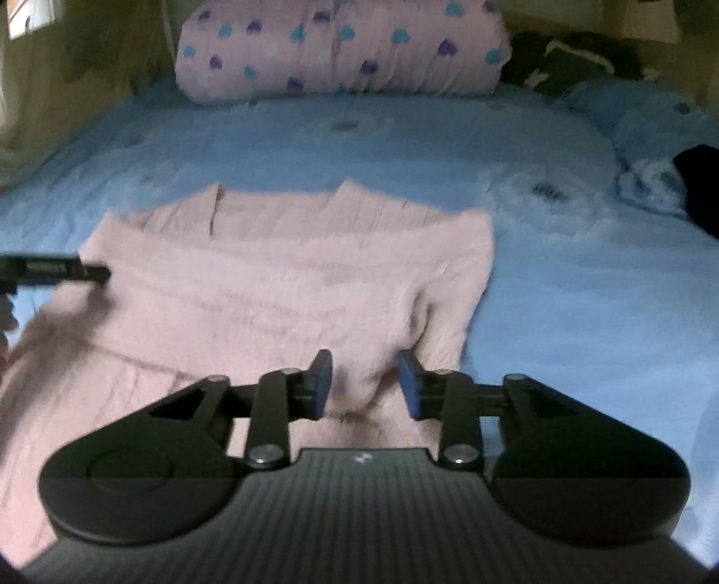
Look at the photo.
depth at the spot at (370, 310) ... 21.3 centimeters
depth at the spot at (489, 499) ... 4.3 centimeters
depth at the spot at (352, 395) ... 17.1 centimeters
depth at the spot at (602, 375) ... 17.4 centimeters
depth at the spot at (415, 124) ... 55.1 centimeters
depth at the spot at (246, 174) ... 42.4 centimeters
